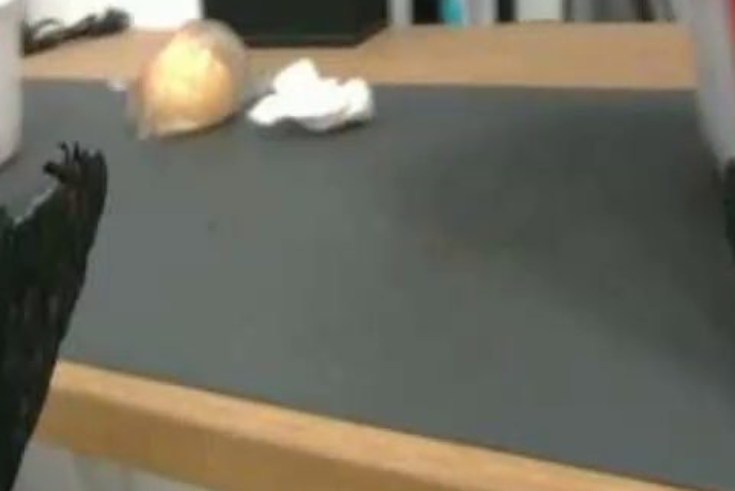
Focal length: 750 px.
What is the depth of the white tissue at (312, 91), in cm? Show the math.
Actual size ≈ 4.5 cm
Opposite edges: (309, 129), (315, 69)
Apparent size = √((315 - 309)² + (129 - 69)²) = 60 px
Depth = focal length × actual size / apparent size = 750 × 4.5 / 60 = 56.2 cm
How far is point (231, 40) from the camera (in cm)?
60.9
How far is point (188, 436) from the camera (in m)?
0.266
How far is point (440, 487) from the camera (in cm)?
22.2
